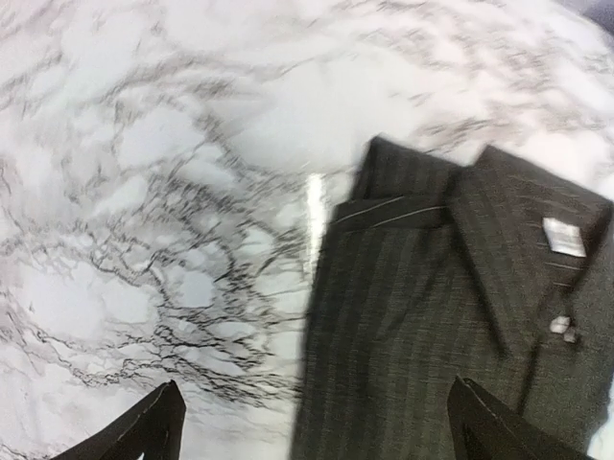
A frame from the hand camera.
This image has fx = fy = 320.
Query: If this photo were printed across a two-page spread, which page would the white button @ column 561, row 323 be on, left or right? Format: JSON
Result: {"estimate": "right"}
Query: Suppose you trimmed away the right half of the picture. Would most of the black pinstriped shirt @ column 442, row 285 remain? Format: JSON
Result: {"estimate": "no"}
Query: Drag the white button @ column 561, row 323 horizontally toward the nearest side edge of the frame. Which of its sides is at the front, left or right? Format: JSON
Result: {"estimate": "right"}
